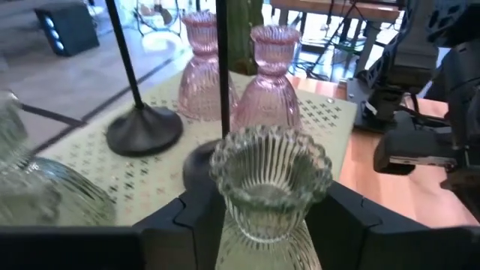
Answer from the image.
horizontal and vertical fingertip correction for the pink holders @ (271, 82) (inches; use signs: + is right and down) = +0.6, -1.2
distance, fingertips to the black holder @ (142, 128) (inches) = 5.6
the mint perforated stand @ (315, 123) left-right offset from the fingertips (inches; use signs: + is right) = +2.6
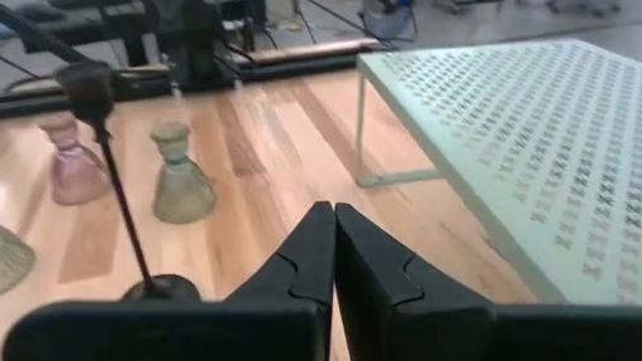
horizontal and vertical fingertip correction for the black holder @ (98, 97) (inches; use signs: + is right and down) = -4.7, -0.2
